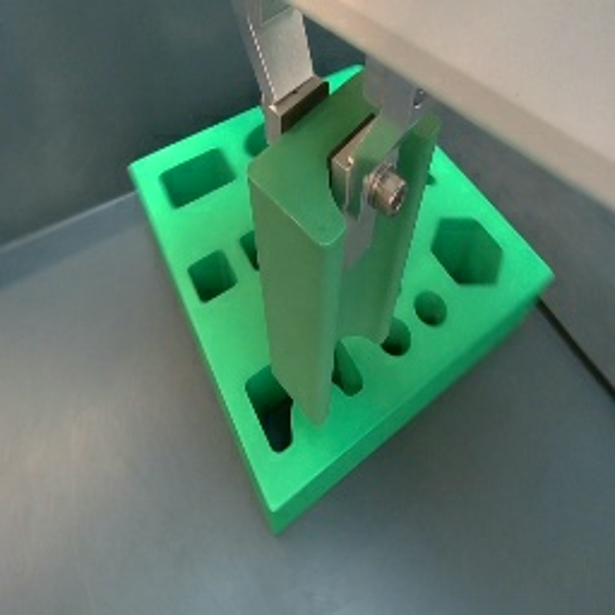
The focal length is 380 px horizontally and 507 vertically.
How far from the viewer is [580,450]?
26.0cm

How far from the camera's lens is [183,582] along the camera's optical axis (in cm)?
21.6

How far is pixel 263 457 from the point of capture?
0.655 ft

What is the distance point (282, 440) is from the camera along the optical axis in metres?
0.251

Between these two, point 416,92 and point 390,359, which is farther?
point 390,359

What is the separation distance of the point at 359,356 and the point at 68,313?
22.7 cm

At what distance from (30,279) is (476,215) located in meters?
0.359

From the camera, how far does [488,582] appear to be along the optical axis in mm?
222

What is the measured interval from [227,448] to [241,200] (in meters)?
0.134

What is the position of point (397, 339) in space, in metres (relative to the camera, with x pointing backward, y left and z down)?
(-0.251, -0.065, 0.016)

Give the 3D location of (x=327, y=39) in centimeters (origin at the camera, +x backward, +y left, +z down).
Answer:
(-37.5, -2.7, -20.2)

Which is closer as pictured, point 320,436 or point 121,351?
point 320,436

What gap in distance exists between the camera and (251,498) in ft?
0.779

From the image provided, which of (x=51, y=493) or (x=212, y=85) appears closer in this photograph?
(x=51, y=493)

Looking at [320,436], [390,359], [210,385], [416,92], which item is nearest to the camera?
[416,92]

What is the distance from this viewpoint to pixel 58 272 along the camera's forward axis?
1.011 feet

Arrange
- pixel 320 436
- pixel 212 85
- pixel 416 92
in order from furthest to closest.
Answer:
pixel 212 85
pixel 320 436
pixel 416 92

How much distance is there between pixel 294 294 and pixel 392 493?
158 millimetres

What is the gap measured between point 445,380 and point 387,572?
0.100 metres

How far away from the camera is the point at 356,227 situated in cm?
12.2

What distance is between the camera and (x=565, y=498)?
24.5cm

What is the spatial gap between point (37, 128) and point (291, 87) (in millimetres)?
260

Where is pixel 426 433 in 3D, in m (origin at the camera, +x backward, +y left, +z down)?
(-0.261, -0.088, 0.066)
